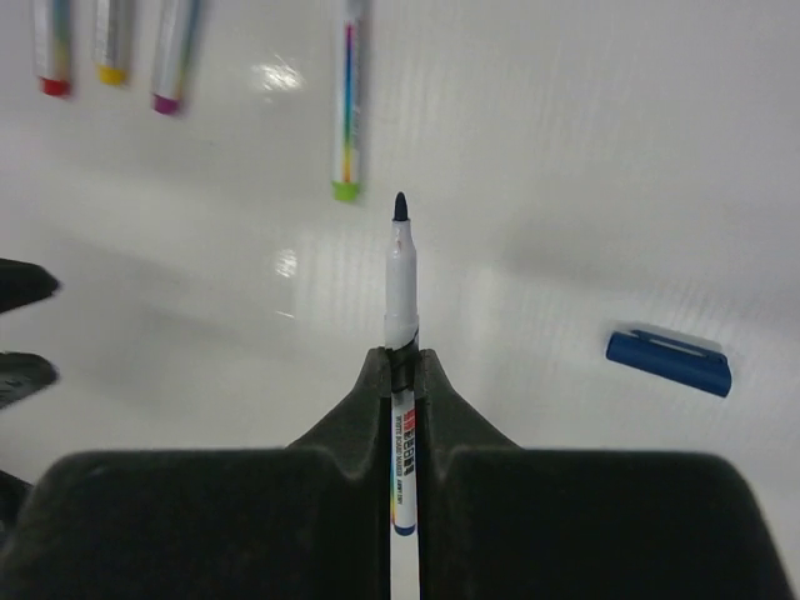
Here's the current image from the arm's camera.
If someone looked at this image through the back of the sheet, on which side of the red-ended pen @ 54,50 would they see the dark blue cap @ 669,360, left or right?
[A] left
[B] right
[A]
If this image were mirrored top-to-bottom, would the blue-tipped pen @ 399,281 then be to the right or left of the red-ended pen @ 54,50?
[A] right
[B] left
[A]
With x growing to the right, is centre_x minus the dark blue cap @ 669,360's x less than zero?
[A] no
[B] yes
[B]
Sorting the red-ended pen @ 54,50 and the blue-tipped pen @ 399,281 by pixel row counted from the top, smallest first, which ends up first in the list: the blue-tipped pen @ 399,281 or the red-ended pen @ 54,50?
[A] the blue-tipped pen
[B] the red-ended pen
[B]
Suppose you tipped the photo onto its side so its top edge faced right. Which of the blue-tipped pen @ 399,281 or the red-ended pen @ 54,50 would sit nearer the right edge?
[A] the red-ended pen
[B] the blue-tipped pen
[A]
